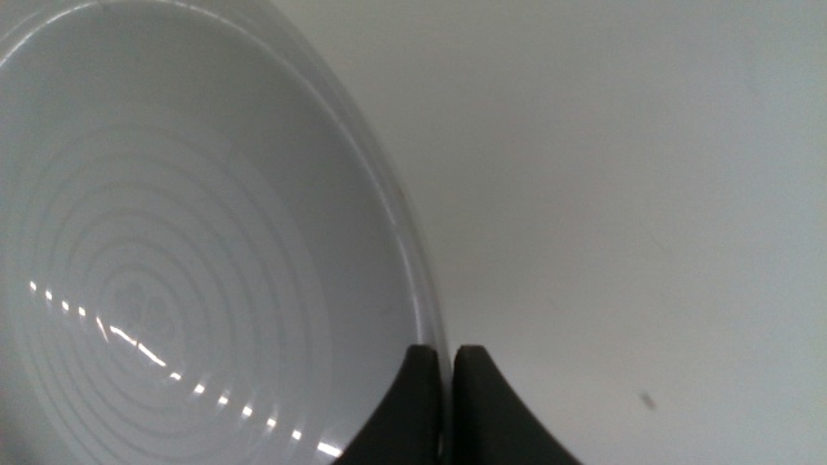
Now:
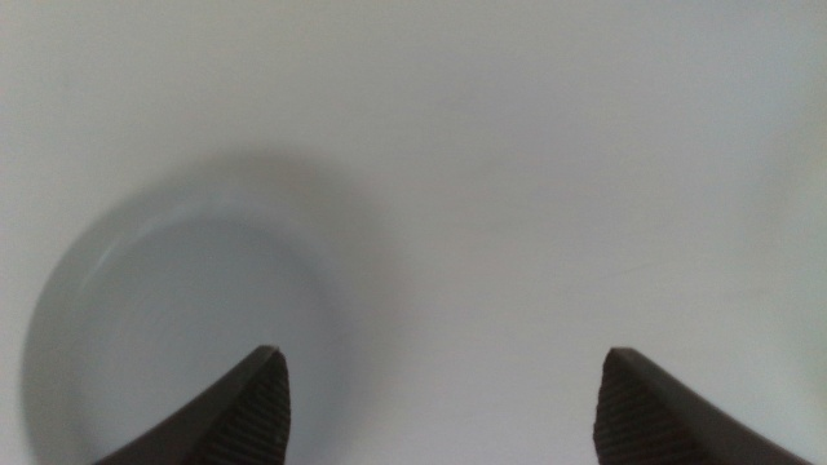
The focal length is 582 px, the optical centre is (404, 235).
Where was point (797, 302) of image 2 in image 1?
out of view
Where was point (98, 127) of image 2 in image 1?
out of view
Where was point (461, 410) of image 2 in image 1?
[734, 220]
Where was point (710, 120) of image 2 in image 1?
out of view
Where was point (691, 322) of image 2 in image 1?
out of view
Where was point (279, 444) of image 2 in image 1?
on the gripper
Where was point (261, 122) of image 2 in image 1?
out of view
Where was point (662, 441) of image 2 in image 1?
on the gripper
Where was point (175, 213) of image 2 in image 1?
out of view
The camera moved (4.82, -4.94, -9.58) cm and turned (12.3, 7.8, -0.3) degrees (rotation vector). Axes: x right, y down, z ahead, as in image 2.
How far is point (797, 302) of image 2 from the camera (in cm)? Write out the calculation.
In image 1: out of view, so can't triangulate
Estimated depth ≈ 26.7 cm
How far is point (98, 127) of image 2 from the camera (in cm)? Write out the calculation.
In image 1: out of view, so can't triangulate
Estimated depth ≈ 33.8 cm
